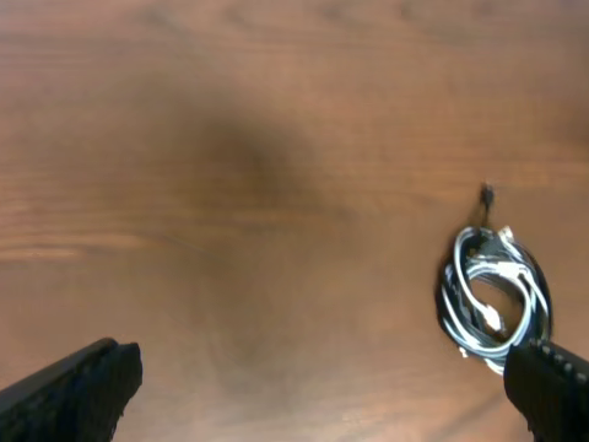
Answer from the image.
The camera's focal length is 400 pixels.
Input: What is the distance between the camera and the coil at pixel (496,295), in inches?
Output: Looks like 14.4 in.
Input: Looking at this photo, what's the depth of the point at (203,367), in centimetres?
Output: Looks like 32.9 cm.
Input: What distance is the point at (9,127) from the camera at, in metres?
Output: Estimated at 0.383 m.
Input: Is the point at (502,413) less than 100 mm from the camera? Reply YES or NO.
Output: NO.
